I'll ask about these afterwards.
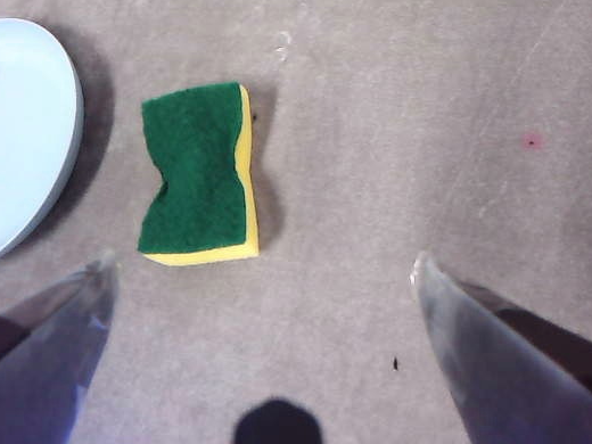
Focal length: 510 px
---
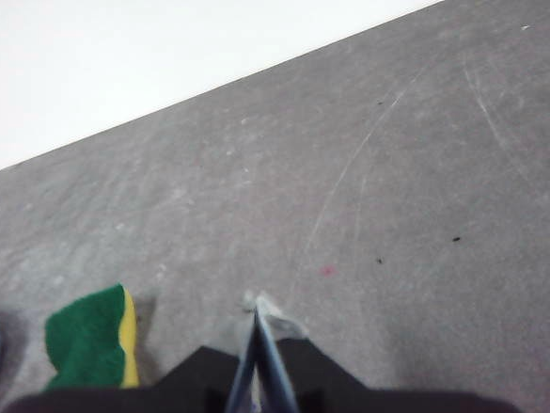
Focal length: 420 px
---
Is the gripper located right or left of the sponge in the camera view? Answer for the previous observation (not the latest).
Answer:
Right
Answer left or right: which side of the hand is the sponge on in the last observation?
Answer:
Left
